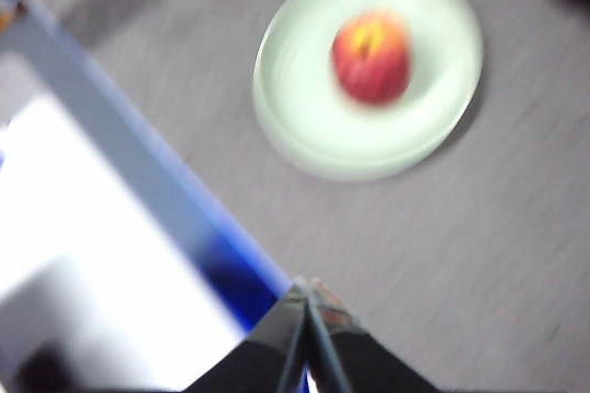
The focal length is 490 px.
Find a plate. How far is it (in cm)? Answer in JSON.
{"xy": [310, 116], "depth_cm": 46.4}
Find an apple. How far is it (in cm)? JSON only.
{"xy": [370, 56], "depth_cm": 39.6}
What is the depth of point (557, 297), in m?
0.388
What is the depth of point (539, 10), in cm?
46.2
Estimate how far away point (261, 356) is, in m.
0.090
